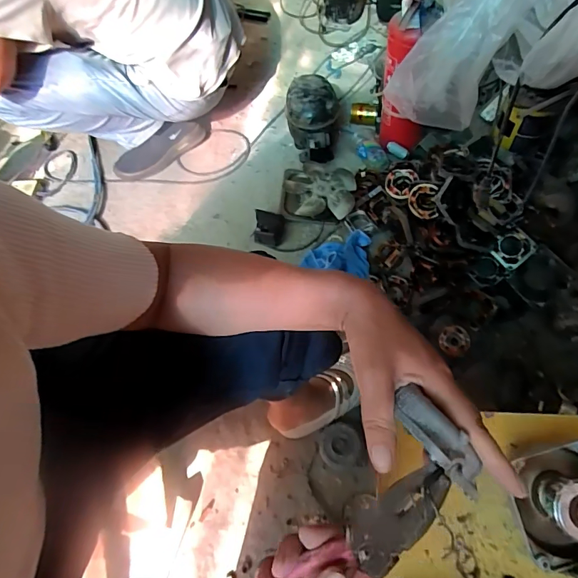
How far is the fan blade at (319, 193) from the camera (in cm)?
109.7
